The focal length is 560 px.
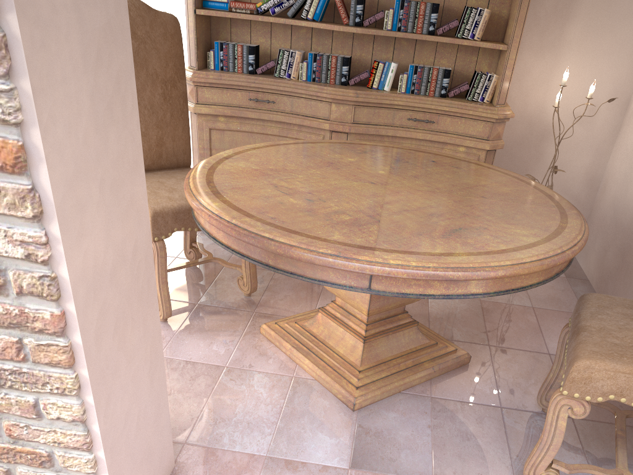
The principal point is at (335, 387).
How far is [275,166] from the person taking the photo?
7.33 ft

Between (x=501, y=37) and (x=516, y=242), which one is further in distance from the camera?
(x=501, y=37)

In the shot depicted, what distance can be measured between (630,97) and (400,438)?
266 centimetres

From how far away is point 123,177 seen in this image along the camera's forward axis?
48.2 inches

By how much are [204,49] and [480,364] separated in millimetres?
2435

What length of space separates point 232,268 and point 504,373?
1.45 meters

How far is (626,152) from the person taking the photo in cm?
322

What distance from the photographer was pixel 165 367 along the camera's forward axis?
2.33 m

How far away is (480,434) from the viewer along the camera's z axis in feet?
7.07

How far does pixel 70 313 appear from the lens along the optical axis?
1.11 meters

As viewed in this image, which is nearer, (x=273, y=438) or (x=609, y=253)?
(x=273, y=438)

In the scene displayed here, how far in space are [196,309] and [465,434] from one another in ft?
4.71

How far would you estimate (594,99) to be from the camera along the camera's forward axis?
3.30 m

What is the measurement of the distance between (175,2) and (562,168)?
15.2ft

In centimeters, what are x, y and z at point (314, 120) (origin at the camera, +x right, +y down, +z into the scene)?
(-12, -155, 325)

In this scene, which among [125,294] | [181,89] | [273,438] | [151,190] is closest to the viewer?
[125,294]

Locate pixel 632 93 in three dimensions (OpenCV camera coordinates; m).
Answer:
(1.72, -1.71, 3.25)

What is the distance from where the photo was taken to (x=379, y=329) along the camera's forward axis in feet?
7.77

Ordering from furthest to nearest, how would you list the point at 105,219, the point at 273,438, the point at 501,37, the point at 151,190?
the point at 501,37
the point at 151,190
the point at 273,438
the point at 105,219

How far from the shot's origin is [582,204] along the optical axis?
3634 mm

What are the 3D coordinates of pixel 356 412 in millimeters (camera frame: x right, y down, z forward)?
(84, 100, 2193)

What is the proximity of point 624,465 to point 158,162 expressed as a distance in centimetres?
241

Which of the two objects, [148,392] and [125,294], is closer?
[125,294]
